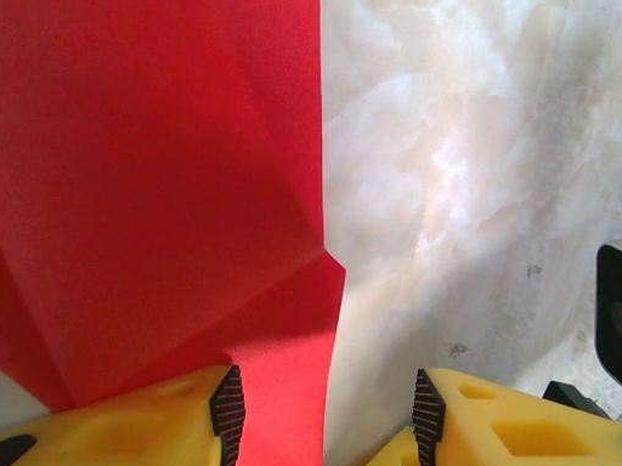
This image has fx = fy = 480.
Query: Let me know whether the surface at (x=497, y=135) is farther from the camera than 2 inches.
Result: yes
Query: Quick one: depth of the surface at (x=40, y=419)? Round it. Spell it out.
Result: three inches
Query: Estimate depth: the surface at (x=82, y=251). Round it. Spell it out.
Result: three inches
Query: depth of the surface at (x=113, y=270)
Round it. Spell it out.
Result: three inches
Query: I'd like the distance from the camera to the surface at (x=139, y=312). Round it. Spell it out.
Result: three inches
